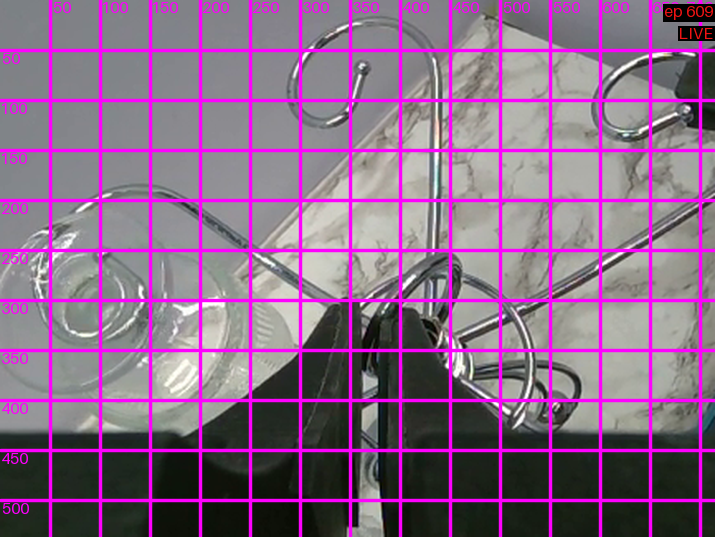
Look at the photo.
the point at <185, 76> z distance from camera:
0.470 metres.
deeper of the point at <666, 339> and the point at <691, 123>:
The point at <666, 339>.
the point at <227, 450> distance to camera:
0.071 metres.
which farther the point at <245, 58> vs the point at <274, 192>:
The point at <274, 192>.
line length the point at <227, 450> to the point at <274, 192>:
0.544 metres.
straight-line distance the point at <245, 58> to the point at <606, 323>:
0.350 metres.
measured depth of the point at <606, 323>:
0.501 metres.
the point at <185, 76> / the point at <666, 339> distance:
0.410 metres.
